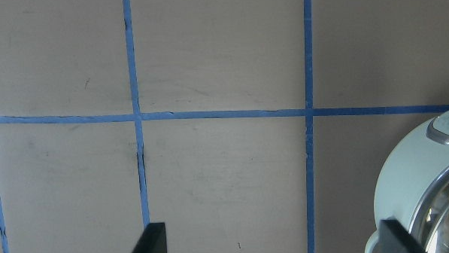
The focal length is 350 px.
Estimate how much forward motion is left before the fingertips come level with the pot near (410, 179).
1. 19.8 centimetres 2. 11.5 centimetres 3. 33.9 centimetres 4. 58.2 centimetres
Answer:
1
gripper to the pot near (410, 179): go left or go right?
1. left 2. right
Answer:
2
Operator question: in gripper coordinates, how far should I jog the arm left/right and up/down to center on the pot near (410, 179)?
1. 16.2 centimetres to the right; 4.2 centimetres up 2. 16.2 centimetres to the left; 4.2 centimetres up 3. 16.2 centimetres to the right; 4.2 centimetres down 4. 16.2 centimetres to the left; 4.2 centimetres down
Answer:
3
